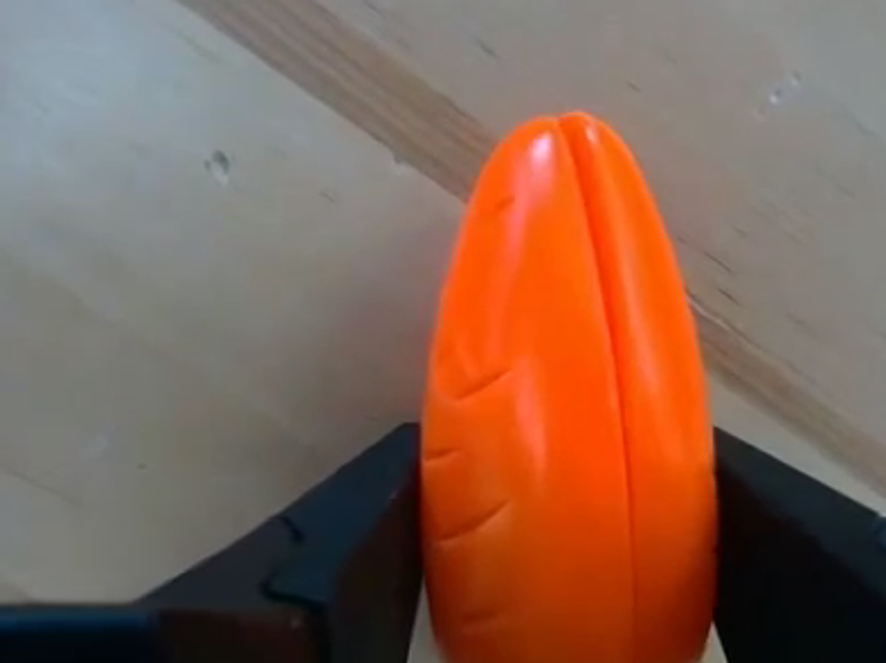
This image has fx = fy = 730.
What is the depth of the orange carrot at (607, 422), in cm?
8.4
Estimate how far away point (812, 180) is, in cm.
10.4
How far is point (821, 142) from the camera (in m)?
0.104
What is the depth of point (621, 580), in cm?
7.9
